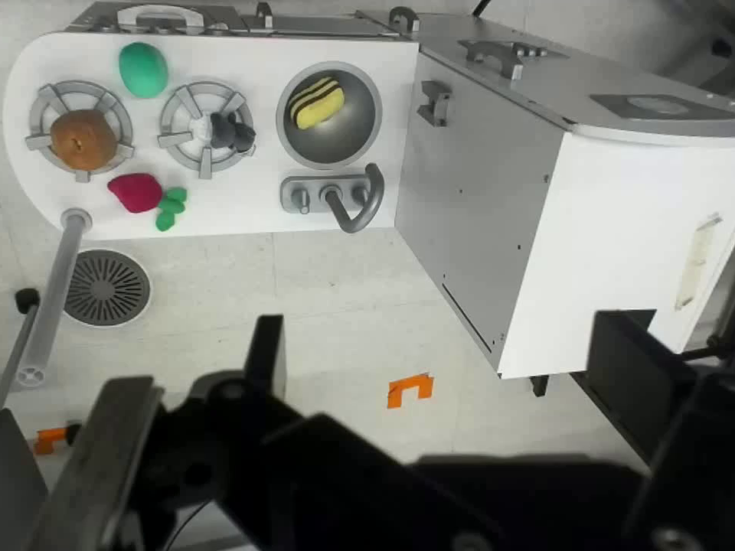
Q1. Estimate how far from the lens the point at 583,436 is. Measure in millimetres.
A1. 2263 mm

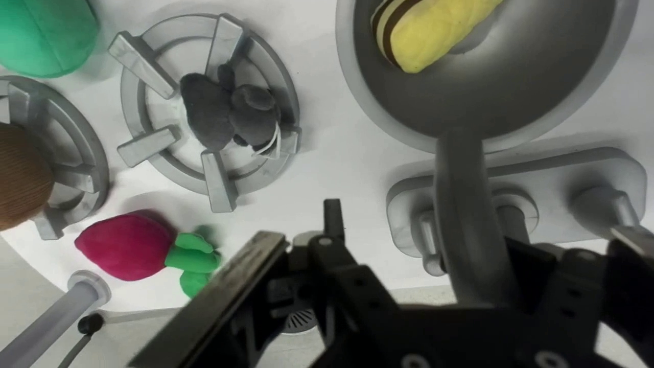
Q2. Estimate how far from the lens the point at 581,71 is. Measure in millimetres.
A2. 233 mm

